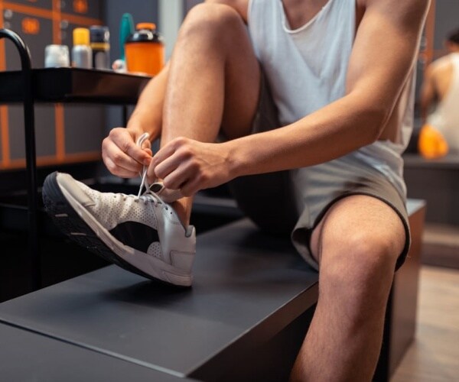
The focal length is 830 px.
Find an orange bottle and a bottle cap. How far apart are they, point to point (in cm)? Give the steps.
Orange bottle: pixel (144, 50), depth ≈ 247.3 cm
Bottle cap: pixel (145, 33), depth ≈ 247.7 cm
Difference in the image plane ≈ 5.1 cm
Depth difference = 247.7 − 247.3 = 0.4 cm
Straight-line distance = √(difference in the image plane² + depth difference²) = √(5.1² + 0.4²) = 5.1 cm
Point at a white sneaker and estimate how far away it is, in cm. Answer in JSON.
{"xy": [124, 228], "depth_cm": 168.2}
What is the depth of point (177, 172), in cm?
161.1
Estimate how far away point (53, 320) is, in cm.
162.8
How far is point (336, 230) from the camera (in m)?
1.73
